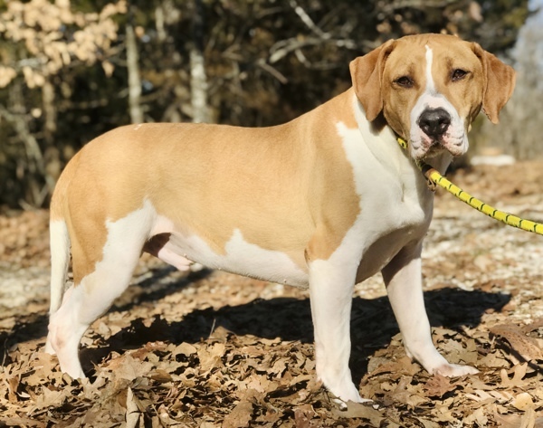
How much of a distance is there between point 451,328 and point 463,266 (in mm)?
2452

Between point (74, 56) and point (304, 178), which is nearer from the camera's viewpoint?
point (304, 178)

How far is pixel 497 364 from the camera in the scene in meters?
4.33

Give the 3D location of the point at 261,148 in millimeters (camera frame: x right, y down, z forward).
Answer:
(-55, -380, 4082)

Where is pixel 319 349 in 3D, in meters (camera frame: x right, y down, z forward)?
(0.26, 0.74, 3.81)

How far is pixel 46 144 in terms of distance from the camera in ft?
60.7

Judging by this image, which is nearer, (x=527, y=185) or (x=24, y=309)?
(x=24, y=309)

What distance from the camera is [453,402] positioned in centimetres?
383

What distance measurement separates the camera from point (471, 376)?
13.4 ft

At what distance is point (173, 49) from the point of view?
1565cm

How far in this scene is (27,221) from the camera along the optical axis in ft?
44.8

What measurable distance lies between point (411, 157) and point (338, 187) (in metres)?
0.41

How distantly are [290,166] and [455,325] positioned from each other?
214 centimetres

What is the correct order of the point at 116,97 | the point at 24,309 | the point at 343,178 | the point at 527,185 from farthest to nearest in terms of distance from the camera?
the point at 116,97, the point at 527,185, the point at 24,309, the point at 343,178

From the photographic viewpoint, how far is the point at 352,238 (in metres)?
3.68

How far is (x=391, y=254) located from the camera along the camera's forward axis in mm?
4023

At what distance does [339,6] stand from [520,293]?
942cm

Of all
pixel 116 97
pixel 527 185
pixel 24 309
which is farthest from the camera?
pixel 116 97

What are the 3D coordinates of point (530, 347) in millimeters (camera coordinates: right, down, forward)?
(1565, 809, 4230)

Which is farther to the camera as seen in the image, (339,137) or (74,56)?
(74,56)

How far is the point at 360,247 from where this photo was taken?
3697mm

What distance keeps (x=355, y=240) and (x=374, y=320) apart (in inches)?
75.7

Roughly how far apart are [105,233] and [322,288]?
131 centimetres
